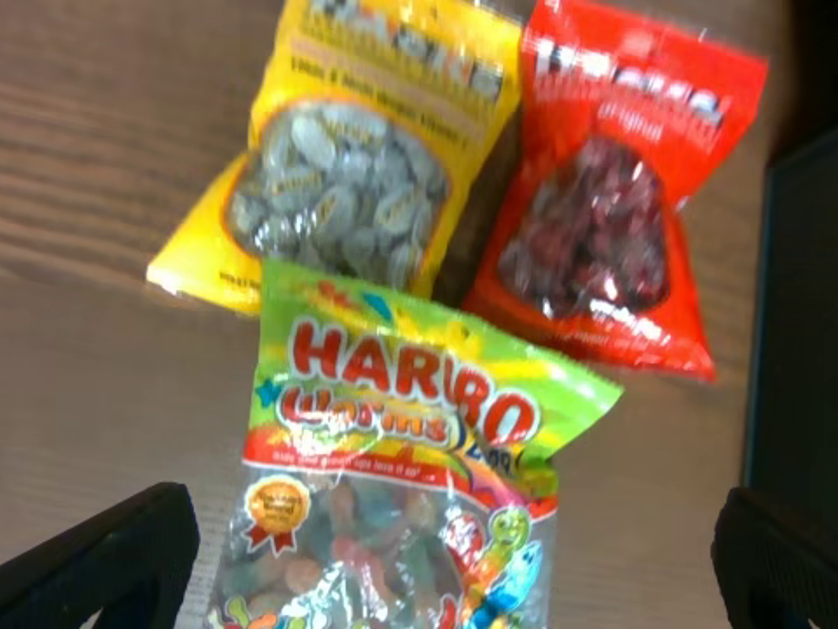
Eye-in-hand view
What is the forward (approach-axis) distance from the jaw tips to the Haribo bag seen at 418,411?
11 centimetres
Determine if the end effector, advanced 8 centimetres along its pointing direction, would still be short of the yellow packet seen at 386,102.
yes
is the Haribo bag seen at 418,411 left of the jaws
yes
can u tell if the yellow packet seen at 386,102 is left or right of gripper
left
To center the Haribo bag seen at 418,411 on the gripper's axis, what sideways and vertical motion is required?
left 1 centimetre, down 6 centimetres
